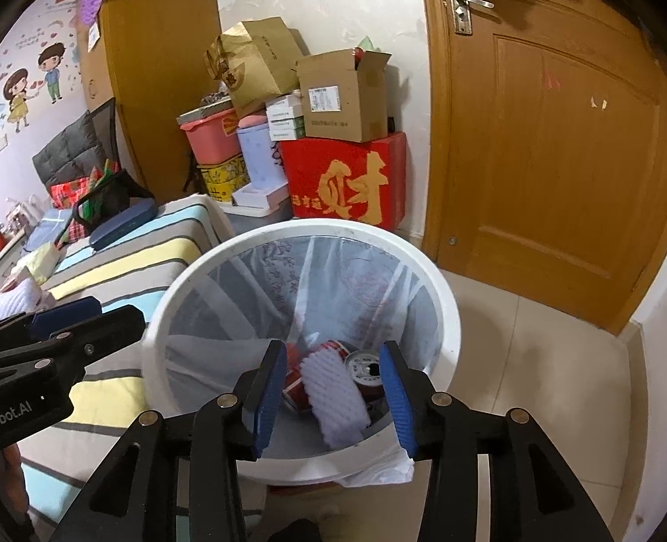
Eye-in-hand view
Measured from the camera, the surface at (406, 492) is 0.427 metres away.
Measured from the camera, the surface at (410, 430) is 0.065 metres away.
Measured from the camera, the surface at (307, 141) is 0.775 metres away.
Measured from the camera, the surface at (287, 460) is 0.108 metres away.
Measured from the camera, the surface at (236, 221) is 1.009 metres away.
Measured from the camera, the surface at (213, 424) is 0.061 metres away.
